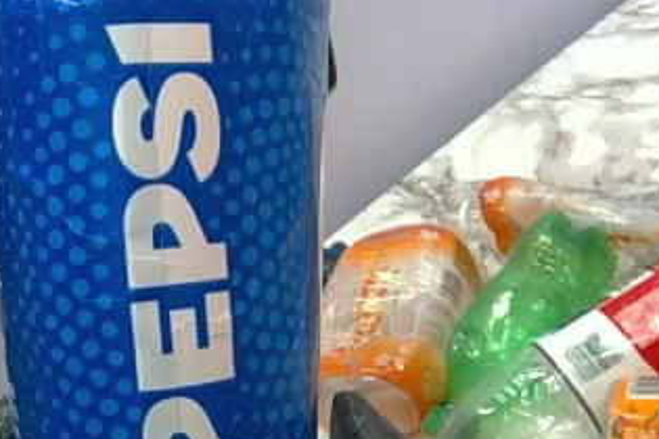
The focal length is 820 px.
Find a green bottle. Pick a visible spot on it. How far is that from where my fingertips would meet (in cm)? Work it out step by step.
Where the fingertips would meet: at (194, 412), depth ≈ 14.9 cm
Green bottle: at (557, 276), depth ≈ 49.1 cm
Forward = object depth - fingertip depth = 49.1 - 14.9 = 34.2 cm
Right of the fingertips ≈ 20.5 cm
Down from the fingertips ≈ -3.6 cm
Straight-line distance = sqrt(forward^2 + right^2 + down^2) = sqrt(34.2^2 + 20.5^2 + (-3.6)^2) = 40.0 cm
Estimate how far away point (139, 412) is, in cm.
9.8
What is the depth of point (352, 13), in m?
0.780
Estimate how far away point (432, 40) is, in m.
0.812
